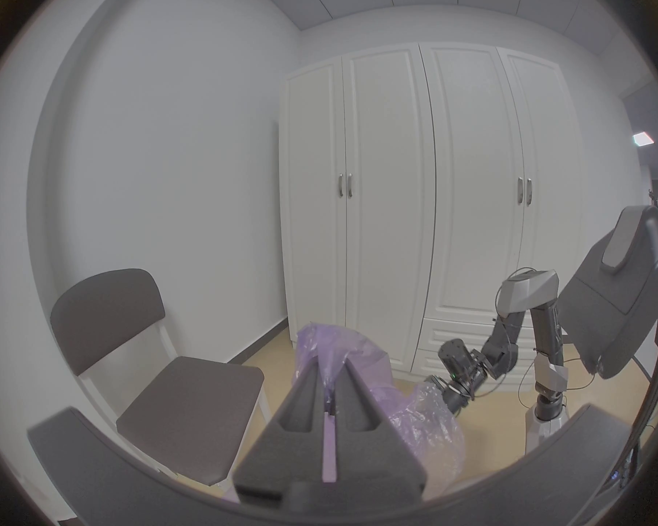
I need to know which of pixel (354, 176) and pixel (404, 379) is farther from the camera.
Pixel (404, 379).
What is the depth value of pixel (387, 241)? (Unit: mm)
834 mm.
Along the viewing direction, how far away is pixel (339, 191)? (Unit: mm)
868 mm.
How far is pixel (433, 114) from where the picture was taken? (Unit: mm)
601 mm.
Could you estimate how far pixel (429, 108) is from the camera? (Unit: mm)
601 mm.
